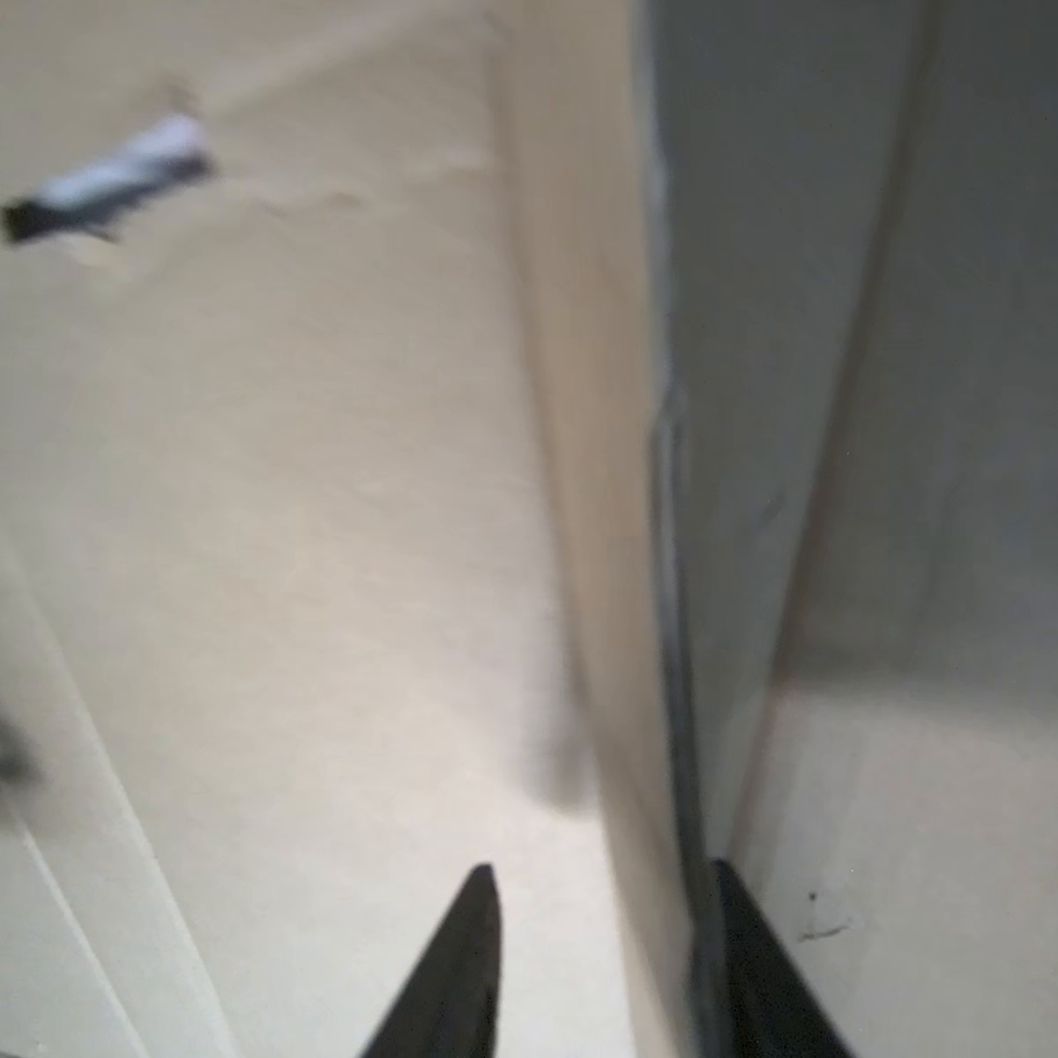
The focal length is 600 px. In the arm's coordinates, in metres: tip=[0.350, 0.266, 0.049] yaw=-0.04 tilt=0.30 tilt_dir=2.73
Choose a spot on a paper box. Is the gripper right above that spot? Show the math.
Paper box: pixel (281, 549)
Spot straight below the gripper: (632, 746)
Error right in the picture ≈ -0.076 m
Error up in the picture ≈ 0.036 m
Picture right, in the arm's axes = (cos(yaw), sin(yaw)) = (cos(-0.04), sin(-0.04)) = (0.999, -0.040)
Picture up, in the arm's axes = (-sin(yaw), cos(yaw)) = (0.040, 0.999)
Move = error right * picture right + error up * picture up = -0.076 * (0.999, -0.040) + 0.036 * (0.040, 0.999) = (-0.074, 0.039) m
Goal = tip + move = (0.350, 0.266) + (-0.074, 0.039) = (0.276, 0.305) m
Distance to move = sqrt((-0.074)^2 + 0.039^2) = 0.084 m
Lined up (within 0.02 m)? 0.084 >= 0.02, so no
